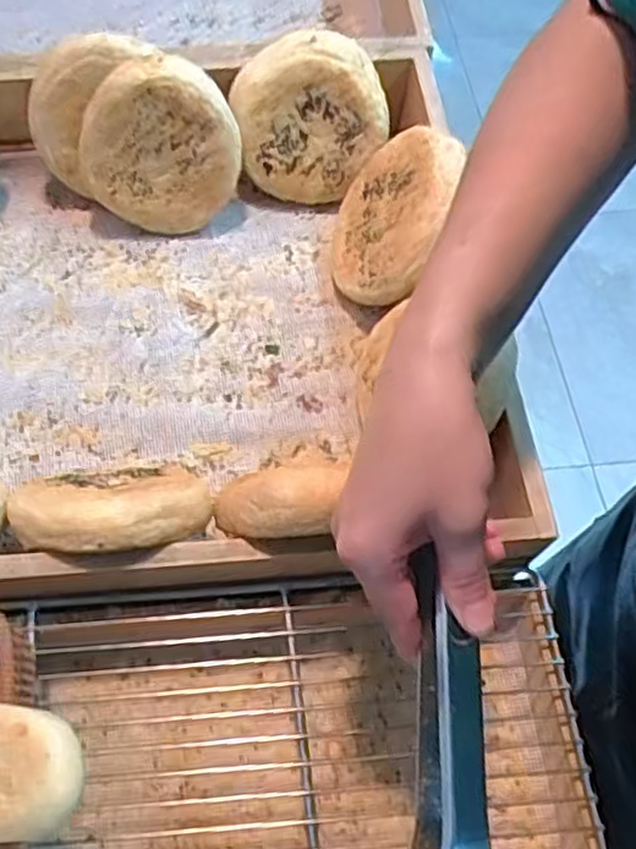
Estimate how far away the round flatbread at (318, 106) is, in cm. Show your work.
Opposite edges: (308, 28), (308, 206)
Physical size ~ 13.6 cm
Size in pixels = 206 - 28 = 178 px
Focal length ~ 750 px
Depth = focal length * physical size / size in pixels = 750 * 13.6 / 178 = 57.3 cm
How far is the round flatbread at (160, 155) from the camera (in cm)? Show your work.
Opposite edges: (163, 53), (163, 235)
Physical size ~ 13.4 cm
Size in pixels = 235 - 53 = 182 px
Depth = focal length * physical size / size in pixels = 750 * 13.4 / 182 = 55.2 cm
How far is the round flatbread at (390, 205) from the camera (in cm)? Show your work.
Opposite edges: (430, 126), (350, 302)
Physical size ~ 13.6 cm
Size in pixels = sqrt((430 - 350)**2 + (302 - 126)**2) = 193 px
Depth = focal length * physical size / size in pixels = 750 * 13.6 / 193 = 52.8 cm
